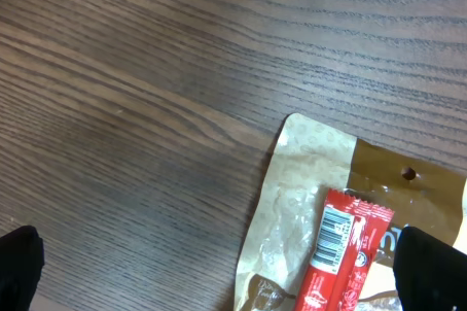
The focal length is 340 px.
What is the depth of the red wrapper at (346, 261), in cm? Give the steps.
Physical size ≈ 2.8 cm
Opposite edges: (315, 250), (367, 269)
Size in pixels = √((367 − 315)² + (269 − 250)²) = 55 px
Depth = focal length × physical size ÷ size in pixels = 340 × 2.8 ÷ 55 = 17.3 cm
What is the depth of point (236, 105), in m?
0.200
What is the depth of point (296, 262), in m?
0.188
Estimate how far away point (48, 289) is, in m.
0.221
